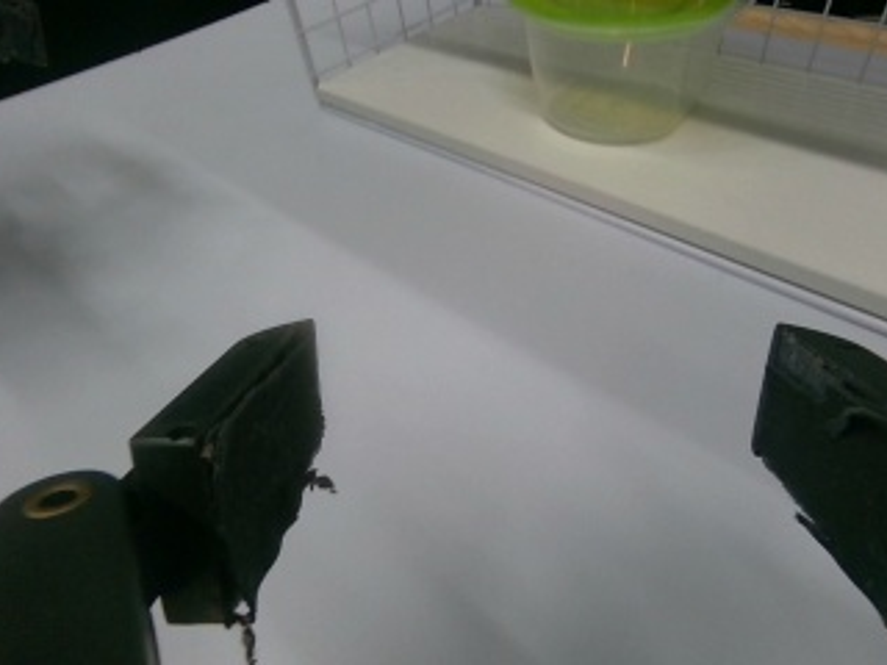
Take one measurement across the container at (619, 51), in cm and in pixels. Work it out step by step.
True size ≈ 8.5 cm
Edges: (533, 72), (710, 72)
Apparent size = 710 - 533 = 177 px
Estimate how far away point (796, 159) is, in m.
0.269
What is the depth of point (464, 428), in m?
0.203
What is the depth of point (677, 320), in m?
0.228
